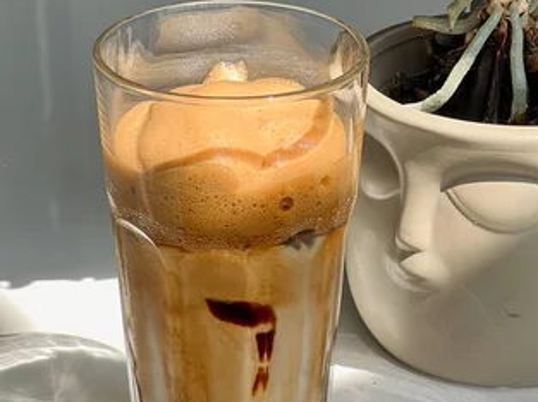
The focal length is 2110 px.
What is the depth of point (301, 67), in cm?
71.0
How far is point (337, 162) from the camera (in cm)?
67.0
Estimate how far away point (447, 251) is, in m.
0.732
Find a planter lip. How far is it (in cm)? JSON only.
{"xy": [533, 133], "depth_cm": 71.2}
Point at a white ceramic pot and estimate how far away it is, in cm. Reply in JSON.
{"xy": [513, 225], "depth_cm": 72.5}
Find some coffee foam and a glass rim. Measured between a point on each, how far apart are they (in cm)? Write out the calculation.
Coffee foam: pixel (231, 164), depth ~ 64.9 cm
Glass rim: pixel (232, 98), depth ~ 64.1 cm
Gap across the image ~ 2.0 cm
Depth gap = 64.9 - 64.1 = 0.8 cm
Total distance = sqrt(gap across the image**2 + depth gap**2) = sqrt(2.0**2 + 0.8**2) = 2.2 cm
